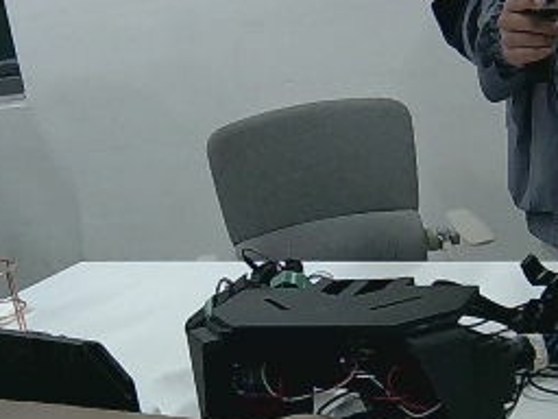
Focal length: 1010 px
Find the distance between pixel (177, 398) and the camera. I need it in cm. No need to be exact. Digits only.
109
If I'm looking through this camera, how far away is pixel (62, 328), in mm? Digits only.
1395
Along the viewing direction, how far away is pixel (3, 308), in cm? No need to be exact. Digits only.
148
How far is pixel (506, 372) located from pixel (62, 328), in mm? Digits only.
719
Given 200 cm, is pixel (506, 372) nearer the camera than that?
Yes.
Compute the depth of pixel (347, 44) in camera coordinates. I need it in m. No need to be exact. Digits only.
2.75
